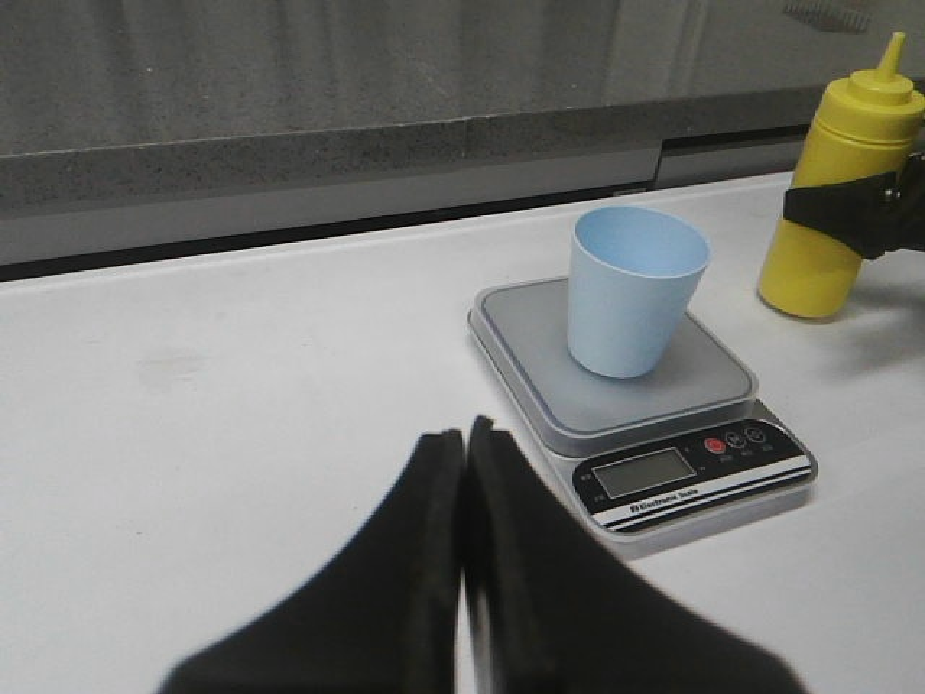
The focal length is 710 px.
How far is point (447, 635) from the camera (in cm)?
7.6
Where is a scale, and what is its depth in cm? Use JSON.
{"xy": [669, 456], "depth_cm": 39.7}
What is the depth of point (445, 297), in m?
0.54
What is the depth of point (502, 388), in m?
0.46
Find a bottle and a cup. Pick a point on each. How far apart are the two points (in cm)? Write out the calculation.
Bottle: at (862, 133), depth ≈ 44.7 cm
Cup: at (640, 259), depth ≈ 43.0 cm
Offset across the image ≈ 16.3 cm
Depth offset = 44.7 − 43.0 = 1.7 cm
Total distance = √(offset across the image² + depth offset²) = √(16.3² + 1.7²) = 16.4 cm
